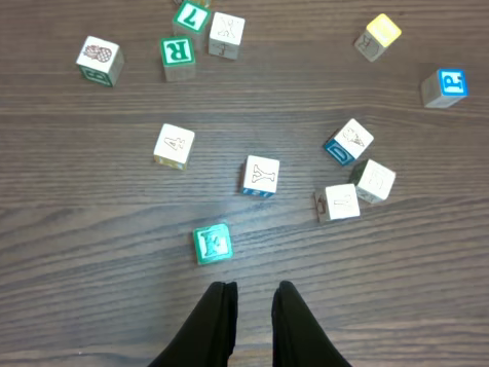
- Please say which is closer to the gripper's fingertips: the green-faced cube at (x=101, y=60) or the cream cube at (x=174, y=146).
- the cream cube
- left or right: which way does the blue-faced cube at (x=445, y=84) go to reach the cream cube at (x=174, y=146)?
- left
- Hey, if I want the gripper to keep clear of the blue-faced cube at (x=445, y=84), should it head down or up in the picture?
- down
